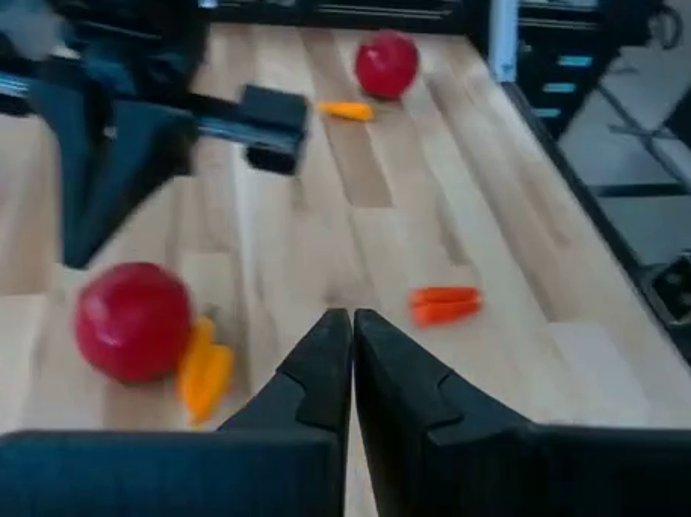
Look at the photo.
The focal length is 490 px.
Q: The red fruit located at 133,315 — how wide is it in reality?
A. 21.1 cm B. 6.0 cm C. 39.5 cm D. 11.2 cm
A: B.
